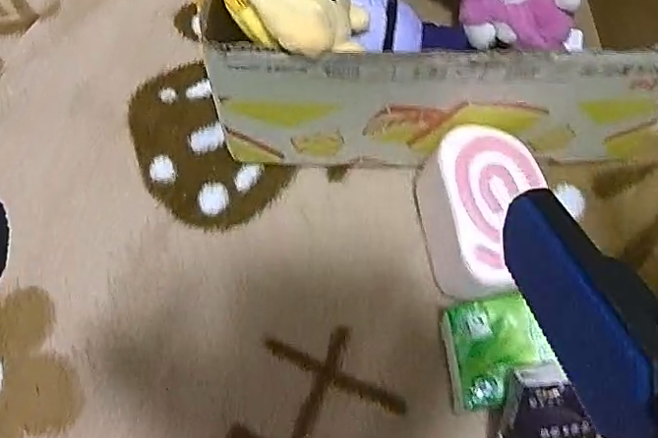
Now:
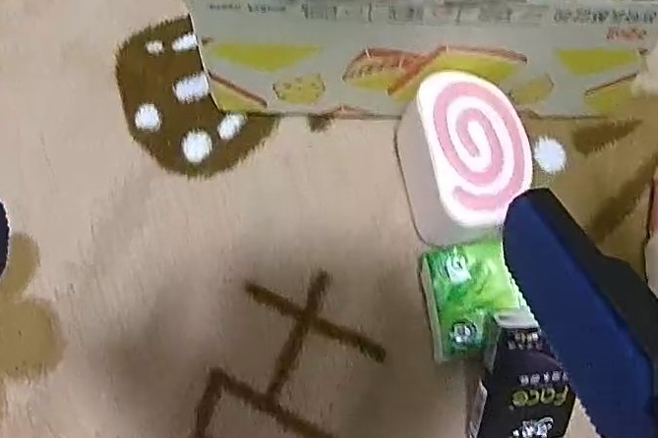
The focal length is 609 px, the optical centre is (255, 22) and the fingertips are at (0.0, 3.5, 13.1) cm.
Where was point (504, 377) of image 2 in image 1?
[525, 431]
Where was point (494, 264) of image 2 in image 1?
[514, 319]
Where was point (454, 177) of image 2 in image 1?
[476, 234]
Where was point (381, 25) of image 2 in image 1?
[403, 83]
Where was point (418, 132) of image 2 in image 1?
[439, 187]
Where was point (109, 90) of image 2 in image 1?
[122, 140]
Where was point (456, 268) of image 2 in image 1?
[477, 324]
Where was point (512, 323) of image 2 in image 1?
[534, 381]
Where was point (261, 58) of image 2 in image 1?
[280, 115]
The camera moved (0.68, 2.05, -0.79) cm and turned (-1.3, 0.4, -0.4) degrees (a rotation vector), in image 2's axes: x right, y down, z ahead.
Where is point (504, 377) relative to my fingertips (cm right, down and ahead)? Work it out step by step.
In image 1: (525, 431)
Lens distortion: too large to triangulate
Estimated depth ≈ 20.6 cm
Right of the camera ≈ 10.4 cm
Down from the camera ≈ 14.9 cm
Offset = (right, down, depth) - fingertips = (10.4, 14.9, 20.6) - (0.0, 3.5, 13.1) = (10.4, 11.4, 7.5) cm
Between the fingers? no
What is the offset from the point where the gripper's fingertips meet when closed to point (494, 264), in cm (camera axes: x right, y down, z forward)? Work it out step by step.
In image 1: (514, 319)
Lens distortion: too large to triangulate
Estimated depth ≈ 25.1 cm
Right of the camera ≈ 11.1 cm
Down from the camera ≈ 11.3 cm
Offset = (right, down, depth) - fingertips = (11.1, 11.3, 25.1) - (0.0, 3.5, 13.1) = (11.1, 7.8, 12.0) cm
Between the fingers? no
